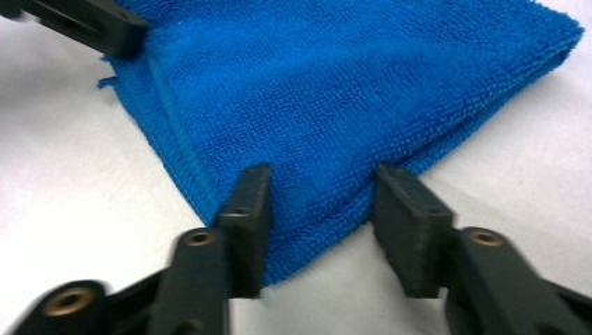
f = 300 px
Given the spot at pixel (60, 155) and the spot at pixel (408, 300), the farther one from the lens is the spot at pixel (60, 155).
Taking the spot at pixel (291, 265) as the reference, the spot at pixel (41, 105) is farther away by 78 millimetres.
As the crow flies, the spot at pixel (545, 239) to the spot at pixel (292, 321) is 87 millimetres.
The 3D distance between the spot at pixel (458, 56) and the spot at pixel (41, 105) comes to 210 millimetres.
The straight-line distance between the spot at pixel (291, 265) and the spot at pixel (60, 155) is 134 millimetres.
